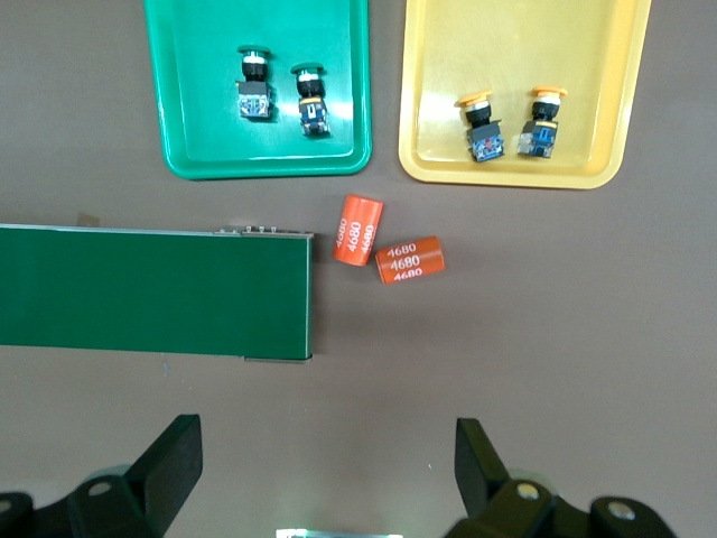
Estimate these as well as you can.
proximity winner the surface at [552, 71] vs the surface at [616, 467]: The surface at [552, 71].
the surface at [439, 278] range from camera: 576 millimeters.
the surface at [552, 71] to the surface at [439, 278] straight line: 284 millimeters.
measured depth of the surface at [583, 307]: 577 millimeters.
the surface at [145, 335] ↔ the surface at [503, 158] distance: 493 millimeters.
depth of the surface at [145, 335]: 528 millimeters.
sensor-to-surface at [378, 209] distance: 526 millimeters.
